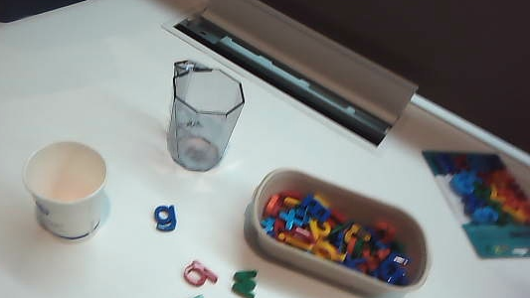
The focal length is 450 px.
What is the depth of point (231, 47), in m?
0.728
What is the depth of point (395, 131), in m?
0.665
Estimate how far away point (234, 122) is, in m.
0.498
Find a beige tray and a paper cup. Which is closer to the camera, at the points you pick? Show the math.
Beige tray: pixel (358, 208), depth ~ 51.3 cm
Paper cup: pixel (65, 173), depth ~ 45.1 cm
Compare the depths: 45.1 < 51.3
Closer: paper cup
